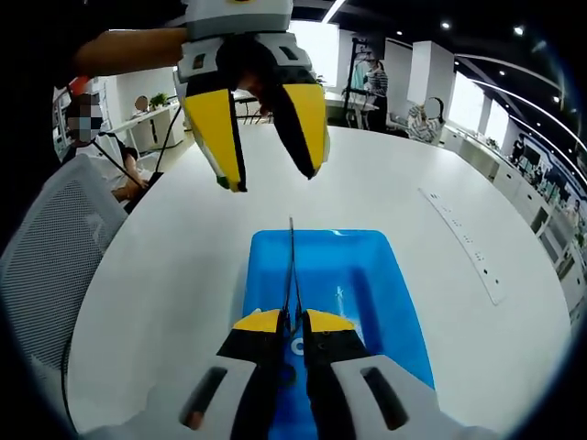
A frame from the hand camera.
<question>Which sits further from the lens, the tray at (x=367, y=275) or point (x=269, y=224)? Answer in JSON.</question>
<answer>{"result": "point (x=269, y=224)"}</answer>
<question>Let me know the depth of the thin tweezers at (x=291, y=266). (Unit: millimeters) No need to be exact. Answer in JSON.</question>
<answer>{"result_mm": 189}</answer>
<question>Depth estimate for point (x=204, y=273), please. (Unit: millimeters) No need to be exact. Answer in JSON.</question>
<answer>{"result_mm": 189}</answer>
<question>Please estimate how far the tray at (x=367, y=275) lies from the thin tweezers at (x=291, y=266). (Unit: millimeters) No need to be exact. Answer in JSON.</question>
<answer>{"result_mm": 79}</answer>
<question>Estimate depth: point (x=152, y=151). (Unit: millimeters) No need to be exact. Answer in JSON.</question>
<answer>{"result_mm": 2597}</answer>
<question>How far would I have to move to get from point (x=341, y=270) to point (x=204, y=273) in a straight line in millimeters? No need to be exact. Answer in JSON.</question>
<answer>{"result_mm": 146}</answer>
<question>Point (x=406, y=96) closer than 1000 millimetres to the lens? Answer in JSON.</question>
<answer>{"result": false}</answer>
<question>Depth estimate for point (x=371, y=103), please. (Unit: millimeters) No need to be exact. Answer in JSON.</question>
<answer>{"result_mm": 1802}</answer>
